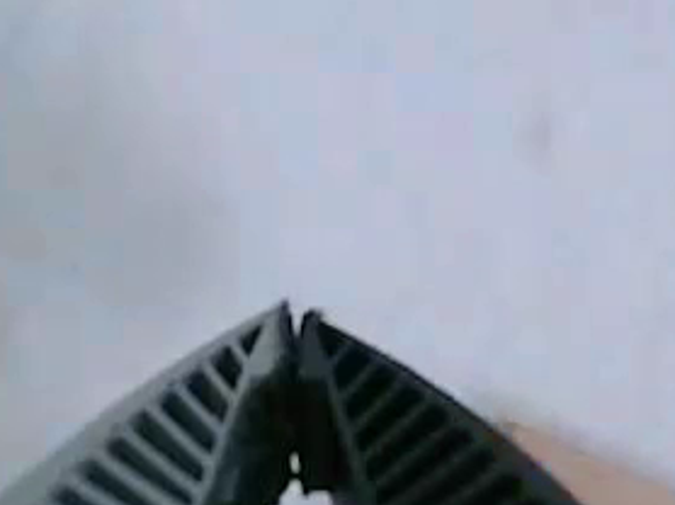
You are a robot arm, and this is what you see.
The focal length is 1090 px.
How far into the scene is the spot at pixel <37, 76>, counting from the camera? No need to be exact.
Maybe 17 cm.
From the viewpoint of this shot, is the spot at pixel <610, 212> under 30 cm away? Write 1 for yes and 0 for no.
1
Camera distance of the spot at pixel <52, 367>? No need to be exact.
That's 17 cm.
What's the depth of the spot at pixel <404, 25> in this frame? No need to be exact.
Maybe 18 cm.
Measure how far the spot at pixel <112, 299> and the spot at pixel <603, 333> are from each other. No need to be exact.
They're about 8 cm apart.
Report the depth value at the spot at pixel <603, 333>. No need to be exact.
Depth: 18 cm.
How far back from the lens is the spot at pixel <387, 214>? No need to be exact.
It's roughly 18 cm from the lens.
